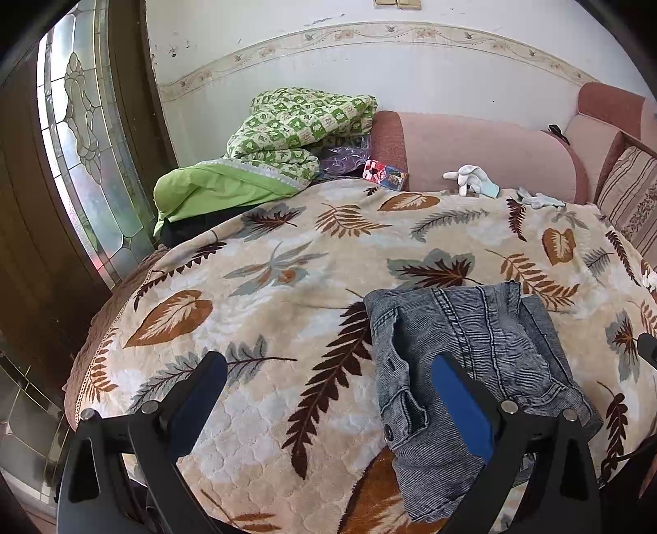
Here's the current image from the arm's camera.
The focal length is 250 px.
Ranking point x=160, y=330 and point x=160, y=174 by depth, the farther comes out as point x=160, y=174.
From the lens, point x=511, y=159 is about 52.5 cm away.
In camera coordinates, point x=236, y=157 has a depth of 53.1 cm.
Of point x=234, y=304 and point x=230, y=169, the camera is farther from point x=230, y=169.
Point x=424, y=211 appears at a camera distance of 51.0 cm.
